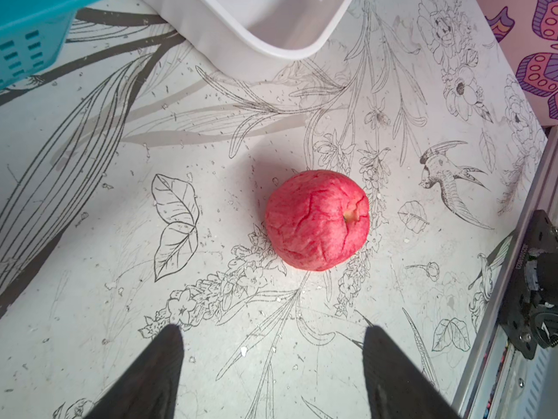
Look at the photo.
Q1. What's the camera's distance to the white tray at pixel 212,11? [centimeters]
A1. ~17.1cm

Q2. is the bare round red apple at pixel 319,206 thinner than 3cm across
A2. no

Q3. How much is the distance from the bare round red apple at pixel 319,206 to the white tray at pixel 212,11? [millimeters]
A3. ~127mm

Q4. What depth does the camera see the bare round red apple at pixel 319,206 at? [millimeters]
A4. ~183mm

